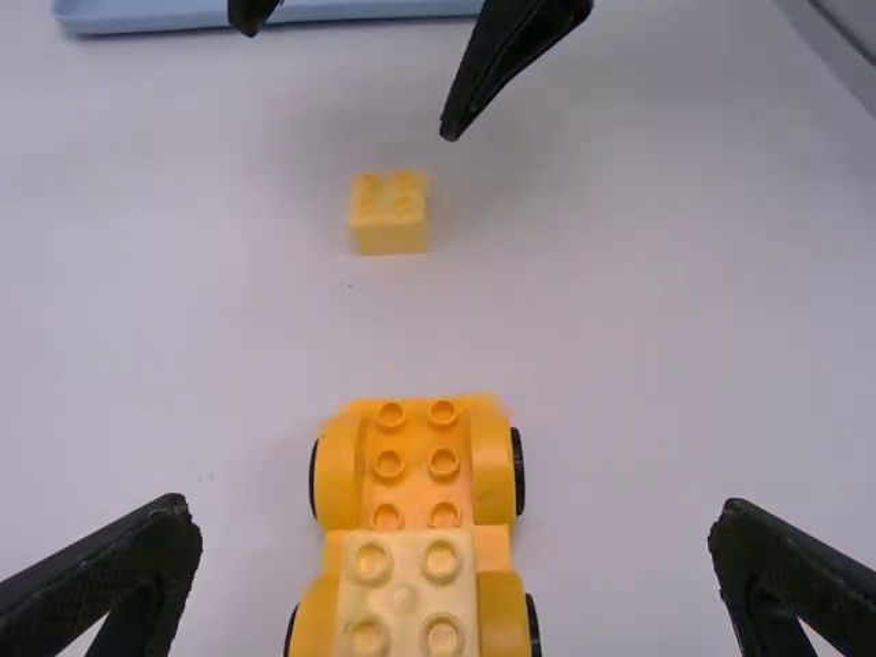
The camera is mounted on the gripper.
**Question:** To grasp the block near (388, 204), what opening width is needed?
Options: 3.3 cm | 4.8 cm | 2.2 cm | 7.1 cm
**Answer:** 3.3 cm

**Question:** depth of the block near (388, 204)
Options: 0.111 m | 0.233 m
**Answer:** 0.233 m

